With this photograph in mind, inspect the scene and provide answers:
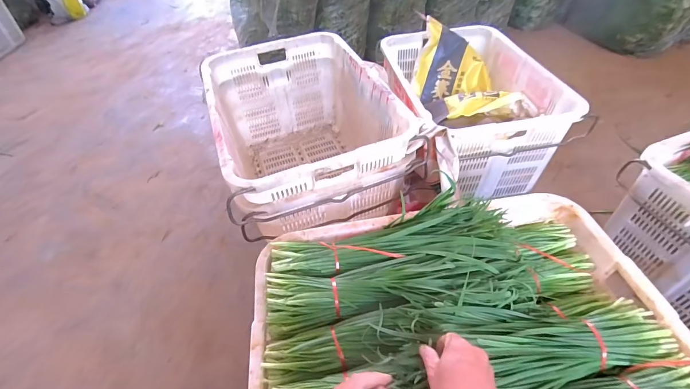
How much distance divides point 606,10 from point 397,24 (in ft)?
3.155

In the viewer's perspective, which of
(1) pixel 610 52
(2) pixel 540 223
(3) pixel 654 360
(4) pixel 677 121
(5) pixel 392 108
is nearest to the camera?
(3) pixel 654 360

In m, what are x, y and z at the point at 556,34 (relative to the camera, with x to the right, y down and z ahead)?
(1.166, -0.882, 1.844)

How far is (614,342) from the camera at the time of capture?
0.509 metres

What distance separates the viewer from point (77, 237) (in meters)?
1.068

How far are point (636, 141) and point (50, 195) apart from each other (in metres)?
2.119

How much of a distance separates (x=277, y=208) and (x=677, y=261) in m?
0.919

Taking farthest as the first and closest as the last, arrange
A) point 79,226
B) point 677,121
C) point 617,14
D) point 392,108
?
1. point 617,14
2. point 677,121
3. point 79,226
4. point 392,108

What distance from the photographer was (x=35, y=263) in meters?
0.996

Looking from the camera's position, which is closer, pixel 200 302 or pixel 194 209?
pixel 200 302

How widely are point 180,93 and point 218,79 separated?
732 mm

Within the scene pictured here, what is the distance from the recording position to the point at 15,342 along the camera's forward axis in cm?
84.7

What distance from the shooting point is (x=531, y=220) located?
0.720 m

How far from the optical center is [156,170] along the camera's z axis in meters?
1.277

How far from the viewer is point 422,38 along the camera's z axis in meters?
1.262

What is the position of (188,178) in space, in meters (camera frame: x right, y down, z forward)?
(-0.601, -0.063, 1.284)

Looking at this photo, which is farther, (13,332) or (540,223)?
(13,332)

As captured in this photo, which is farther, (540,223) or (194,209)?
(194,209)

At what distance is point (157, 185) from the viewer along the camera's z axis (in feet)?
4.081

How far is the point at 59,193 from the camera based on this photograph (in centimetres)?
121.1

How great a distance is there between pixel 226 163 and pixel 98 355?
60.1 centimetres

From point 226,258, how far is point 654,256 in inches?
44.56

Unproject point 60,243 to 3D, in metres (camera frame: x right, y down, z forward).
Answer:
(-0.886, 0.153, 1.043)
